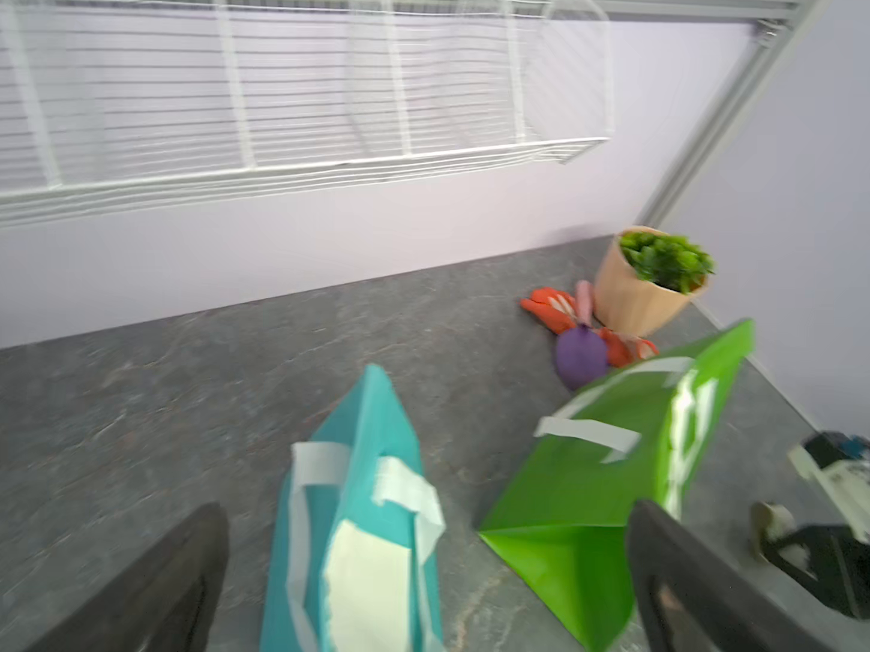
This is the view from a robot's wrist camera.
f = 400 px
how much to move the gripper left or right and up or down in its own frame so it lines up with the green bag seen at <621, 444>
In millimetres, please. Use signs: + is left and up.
-161, -151
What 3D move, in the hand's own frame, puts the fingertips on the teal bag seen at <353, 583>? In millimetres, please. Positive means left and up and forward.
38, -167, 83
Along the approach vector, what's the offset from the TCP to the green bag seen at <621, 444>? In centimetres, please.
17.2
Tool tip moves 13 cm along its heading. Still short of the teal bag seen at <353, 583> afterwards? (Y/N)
N
